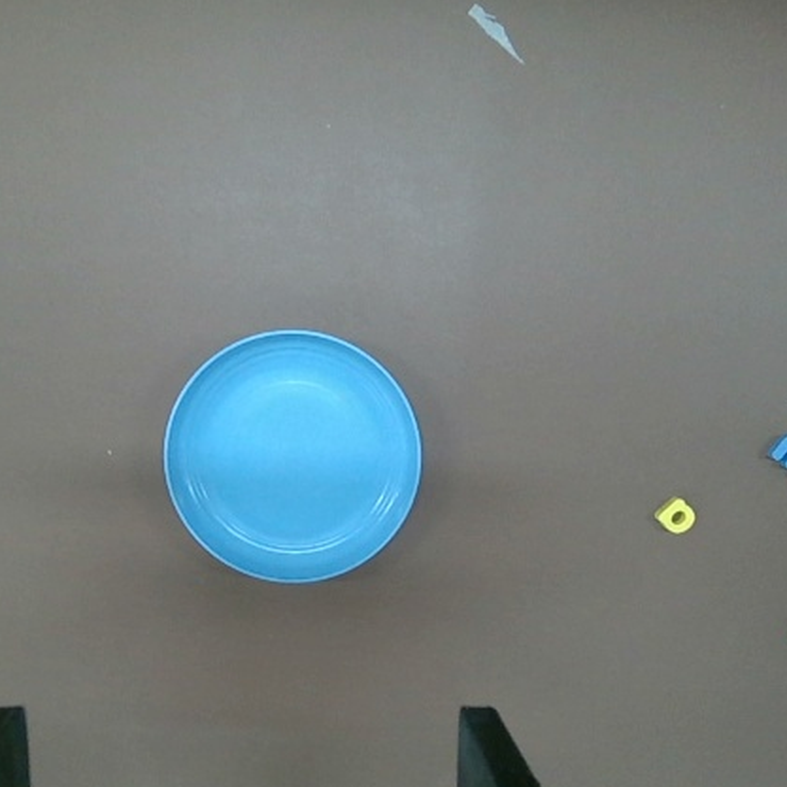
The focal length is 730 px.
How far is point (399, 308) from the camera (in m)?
0.565
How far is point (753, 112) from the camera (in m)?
0.531
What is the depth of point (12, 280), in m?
0.573
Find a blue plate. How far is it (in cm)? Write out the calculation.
Position in the image: (291, 446)
Endpoints: (165, 456), (419, 456)
Apparent span = 419 − 165 = 254 px
True span ≈ 19.6 cm
Depth = focal length × true span / apparent span = 730 × 19.6 / 254 = 56.3 cm
